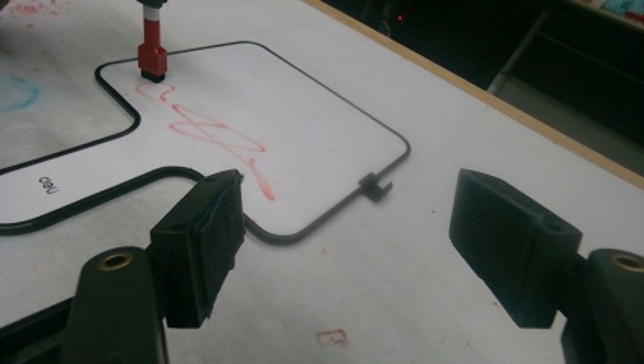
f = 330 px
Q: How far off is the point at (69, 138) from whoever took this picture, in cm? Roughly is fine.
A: I'd say 19 cm.
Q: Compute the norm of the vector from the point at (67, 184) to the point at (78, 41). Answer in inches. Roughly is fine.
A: ~7 in
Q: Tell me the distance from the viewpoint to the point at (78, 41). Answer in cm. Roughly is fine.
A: It's 26 cm away.
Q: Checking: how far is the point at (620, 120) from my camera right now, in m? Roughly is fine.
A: Looks like 1.29 m.
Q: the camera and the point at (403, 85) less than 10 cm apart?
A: No.
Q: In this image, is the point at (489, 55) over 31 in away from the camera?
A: Yes.
